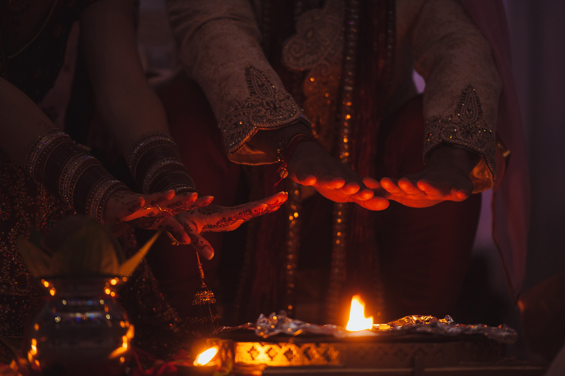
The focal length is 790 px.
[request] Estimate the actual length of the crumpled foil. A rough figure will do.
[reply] 15 in
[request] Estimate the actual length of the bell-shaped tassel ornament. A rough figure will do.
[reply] 5 in
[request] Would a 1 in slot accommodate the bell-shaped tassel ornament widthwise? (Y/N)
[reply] N
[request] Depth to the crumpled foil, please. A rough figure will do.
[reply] 41 in
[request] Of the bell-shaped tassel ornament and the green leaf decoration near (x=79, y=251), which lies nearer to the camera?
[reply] the green leaf decoration
